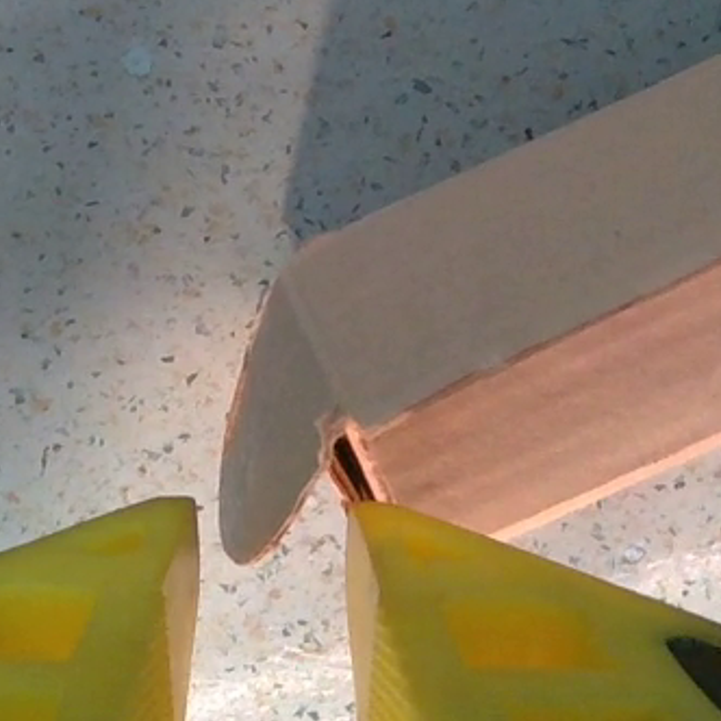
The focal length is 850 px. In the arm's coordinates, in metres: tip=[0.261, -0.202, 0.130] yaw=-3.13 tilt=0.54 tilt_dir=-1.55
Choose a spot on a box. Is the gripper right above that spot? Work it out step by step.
Box: at (702, 259)
Where the gripper would land: (276, 406)
Offset right in the picture ≈ 0.050 m
Offset up in the picture ≈ 0.032 m
Picture right, in the arm's axes = (cos(yaw), sin(yaw)) = (cos(-3.13), sin(-3.13)) = (-1.000, -0.012)
Picture up, in the arm's axes = (-sin(yaw), cos(yaw)) = (0.012, -1.000)
Move = offset right × picture right + offset up × picture up = 0.050 × (-1.000, -0.012) + 0.032 × (0.012, -1.000) = (-0.050, -0.033) m
New position = tip + move = (0.261, -0.202) + (-0.050, -0.033) = (0.211, -0.235) m
Length of the move = √((-0.050)² + (-0.033)²) = 0.060 m
Lined up (within 0.02 m)? 0.060 ≥ 0.02, so no
